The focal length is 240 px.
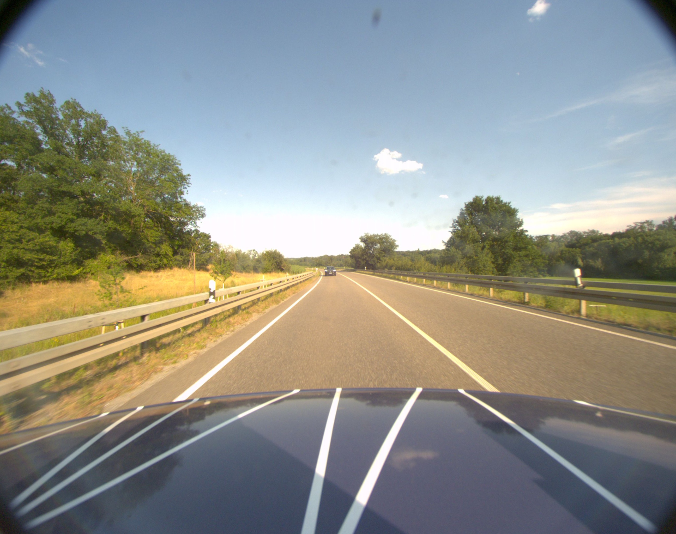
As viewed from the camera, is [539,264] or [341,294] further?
[539,264]

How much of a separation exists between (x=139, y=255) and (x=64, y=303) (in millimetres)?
17912

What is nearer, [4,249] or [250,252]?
[4,249]

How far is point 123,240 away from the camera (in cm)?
3549

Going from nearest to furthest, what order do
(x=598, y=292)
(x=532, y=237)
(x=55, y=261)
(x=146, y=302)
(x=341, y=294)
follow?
(x=598, y=292) → (x=341, y=294) → (x=146, y=302) → (x=55, y=261) → (x=532, y=237)

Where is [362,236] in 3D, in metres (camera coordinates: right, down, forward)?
(5.38, -7.83, 55.94)

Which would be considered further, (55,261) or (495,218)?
(495,218)

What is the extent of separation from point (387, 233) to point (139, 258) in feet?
149

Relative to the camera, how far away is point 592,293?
249 inches

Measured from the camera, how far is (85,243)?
2789 centimetres

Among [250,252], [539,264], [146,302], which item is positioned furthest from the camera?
[250,252]

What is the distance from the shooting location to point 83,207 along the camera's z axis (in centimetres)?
2814

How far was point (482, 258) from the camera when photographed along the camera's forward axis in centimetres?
3384

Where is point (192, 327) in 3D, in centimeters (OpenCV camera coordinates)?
(-312, 123, 505)

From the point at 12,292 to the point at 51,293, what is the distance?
7.04 ft

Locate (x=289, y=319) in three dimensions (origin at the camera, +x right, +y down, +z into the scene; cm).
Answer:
(-163, 161, 771)

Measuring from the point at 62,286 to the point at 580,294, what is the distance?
39.0 meters

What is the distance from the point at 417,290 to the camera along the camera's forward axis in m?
14.9

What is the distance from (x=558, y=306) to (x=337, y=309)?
7.22m

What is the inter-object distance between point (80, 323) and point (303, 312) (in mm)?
16808

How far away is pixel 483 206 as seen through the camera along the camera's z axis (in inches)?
1949

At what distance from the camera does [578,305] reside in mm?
6475

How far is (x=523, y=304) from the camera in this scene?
896 centimetres
